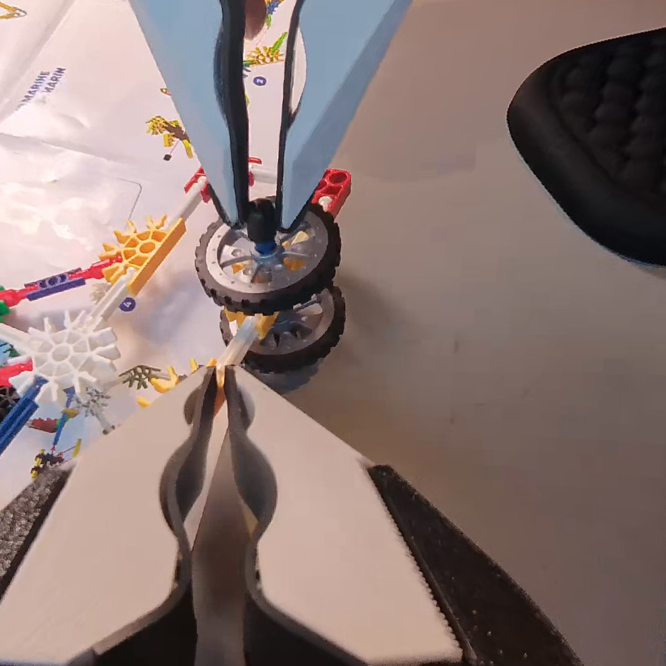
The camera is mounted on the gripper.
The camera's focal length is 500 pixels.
Operator: is the camera less than 500 millimeters away from pixel <614, 81>
Write 1 for yes and 0 for no.
Robot: 1
Operator: I'd like the distance from the camera to pixel <8, 397>. (in mm)
Robot: The depth of pixel <8, 397> is 158 millimeters.
Operator: Need depth of pixel <9, 558> from the camera. (in mm)
Robot: In camera coordinates, pixel <9, 558> has a depth of 64 millimeters.
Operator: How far off is pixel <142, 157> from whoever took this picture in mm?
Robot: The camera sees pixel <142, 157> at a depth of 237 millimeters.
Operator: Looking at this photo, would you say pixel <298, 160> is nearer to the camera than pixel <474, 5>? Write 1 for yes and 0 for no.
Robot: 1
Operator: is pixel <238, 560> closer than 400 millimeters to the camera
Write 1 for yes and 0 for no.
Robot: 1
